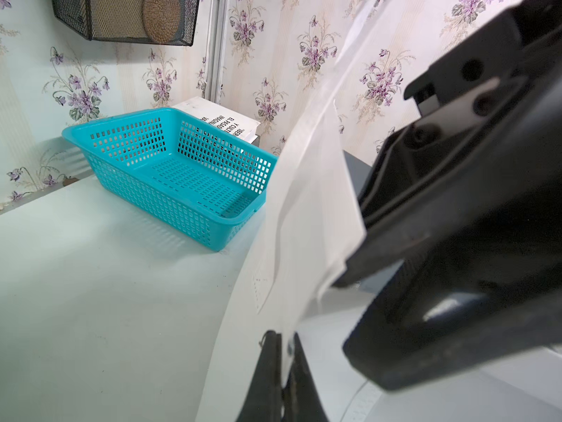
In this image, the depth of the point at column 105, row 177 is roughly 0.436 meters.
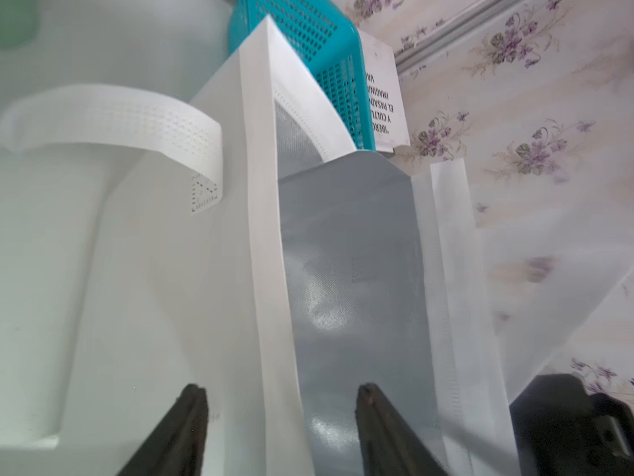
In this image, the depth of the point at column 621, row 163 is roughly 0.582 meters.
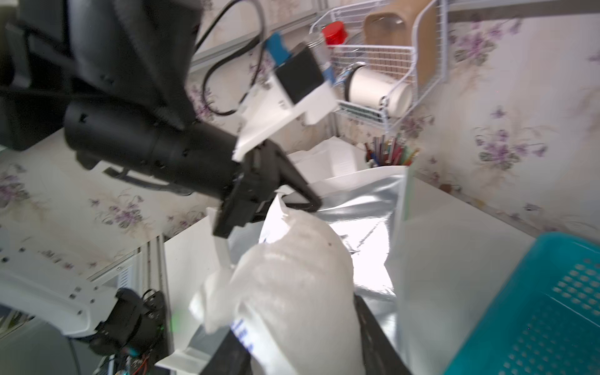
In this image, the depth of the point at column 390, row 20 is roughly 0.383 meters.
